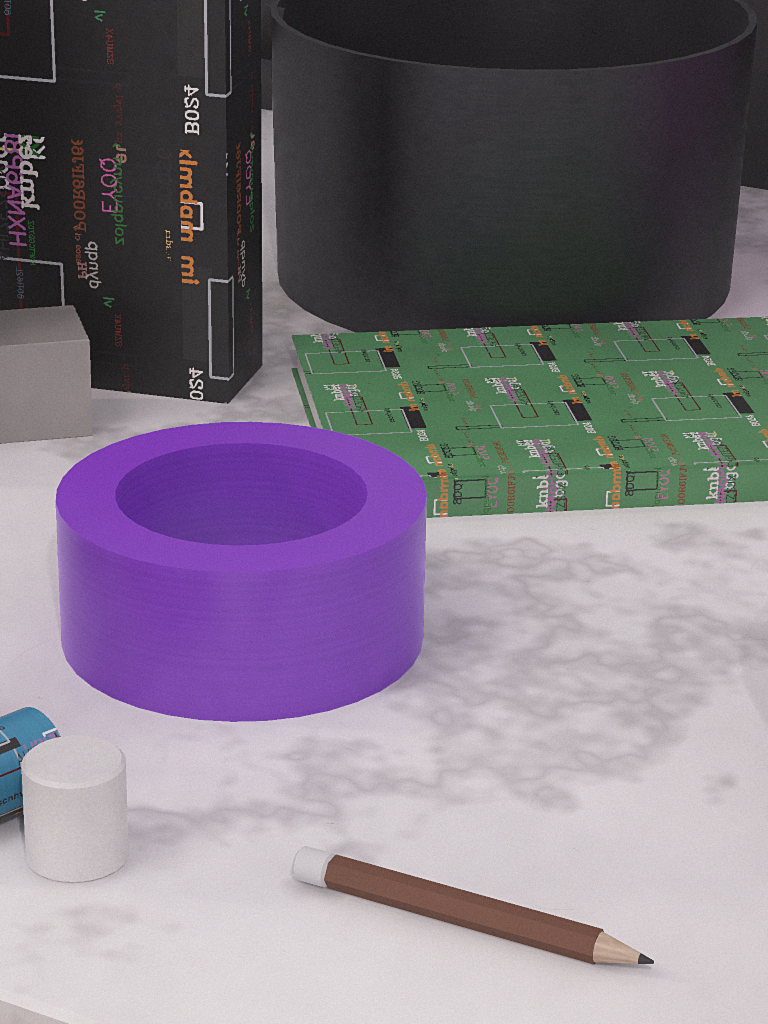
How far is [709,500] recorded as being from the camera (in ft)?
2.925

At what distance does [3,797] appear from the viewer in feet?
2.232

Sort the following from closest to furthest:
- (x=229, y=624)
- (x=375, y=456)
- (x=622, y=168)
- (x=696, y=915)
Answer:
(x=696, y=915) < (x=229, y=624) < (x=375, y=456) < (x=622, y=168)

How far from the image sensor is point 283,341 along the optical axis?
3.384 feet

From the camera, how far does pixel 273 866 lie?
0.676 m

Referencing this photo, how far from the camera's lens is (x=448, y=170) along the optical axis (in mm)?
993

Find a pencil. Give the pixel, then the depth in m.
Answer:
(462, 908), 0.647 m

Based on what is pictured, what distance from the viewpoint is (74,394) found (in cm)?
93.1

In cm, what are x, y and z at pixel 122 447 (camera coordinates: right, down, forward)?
(-8.2, -2.0, 80.7)

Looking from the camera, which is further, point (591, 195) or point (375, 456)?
point (591, 195)

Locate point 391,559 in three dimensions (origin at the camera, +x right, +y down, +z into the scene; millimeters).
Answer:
(2, 14, 751)

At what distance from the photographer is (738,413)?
36.59 inches

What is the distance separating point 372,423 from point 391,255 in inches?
4.85

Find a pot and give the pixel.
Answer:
(507,158)

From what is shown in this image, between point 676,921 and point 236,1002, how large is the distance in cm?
11.6

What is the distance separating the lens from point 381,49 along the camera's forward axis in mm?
1150

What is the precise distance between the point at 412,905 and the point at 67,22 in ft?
1.330

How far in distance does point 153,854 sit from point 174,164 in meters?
0.335

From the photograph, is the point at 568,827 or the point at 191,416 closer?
the point at 568,827
